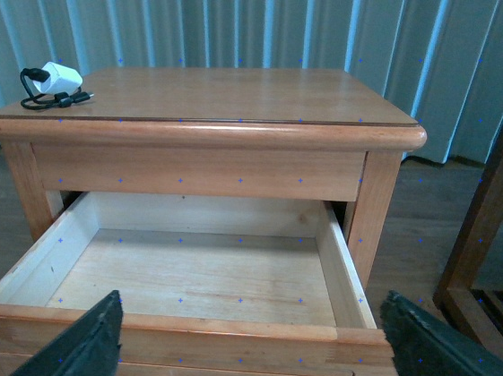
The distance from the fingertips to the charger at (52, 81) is 41cm.
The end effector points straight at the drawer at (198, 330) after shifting 2cm to the left and 13cm down.
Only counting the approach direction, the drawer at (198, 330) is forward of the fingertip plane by 10cm.
